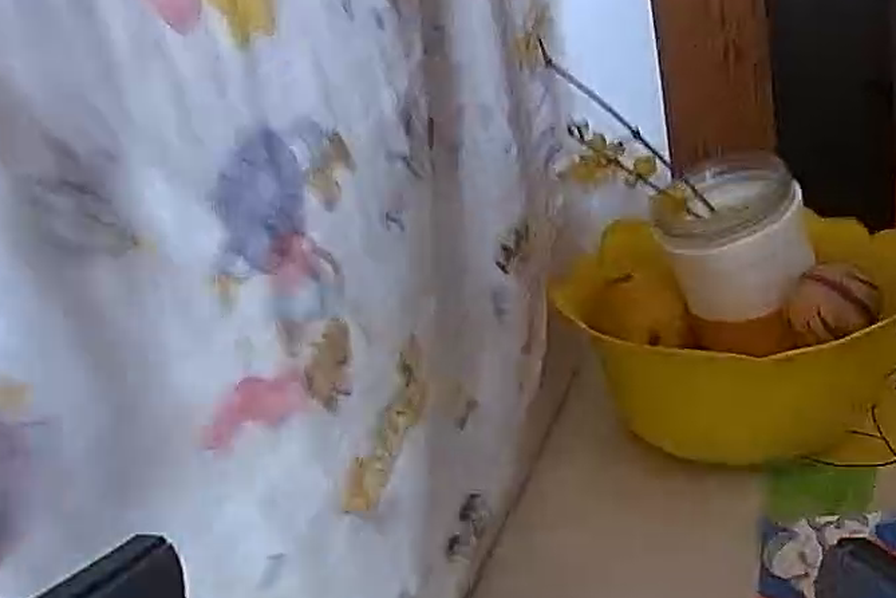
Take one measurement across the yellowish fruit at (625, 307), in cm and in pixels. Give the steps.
Actual span ≈ 5.4 cm
Opposite edges: (591, 306), (687, 310)
Span in the image = sqrt((687 - 591)^2 + (310 - 306)^2) = 96 px
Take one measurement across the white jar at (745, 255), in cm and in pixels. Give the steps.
Actual span ≈ 7.3 cm
Opposite edges: (677, 279), (807, 235)
Span in the image = sqrt((807 - 677)^2 + (279 - 235)^2) = 137 px
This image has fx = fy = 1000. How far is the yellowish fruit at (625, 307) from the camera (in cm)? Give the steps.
Depth = focal length * actual span / span in the image = 1000 * 5.4 / 96 = 56.2 cm
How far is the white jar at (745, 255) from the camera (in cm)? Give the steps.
Depth = focal length * actual span / span in the image = 1000 * 7.3 / 137 = 53.3 cm
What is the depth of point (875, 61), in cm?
81.4
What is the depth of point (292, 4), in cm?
26.1
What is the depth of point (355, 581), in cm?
29.3
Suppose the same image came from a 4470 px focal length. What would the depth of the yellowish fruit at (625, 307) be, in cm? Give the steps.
Depth = focal length * actual span / span in the image = 4470 * 5.4 / 96 = 251.4 cm
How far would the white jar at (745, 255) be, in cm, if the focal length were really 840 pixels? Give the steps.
Depth = focal length * actual span / span in the image = 840 * 7.3 / 137 = 44.8 cm
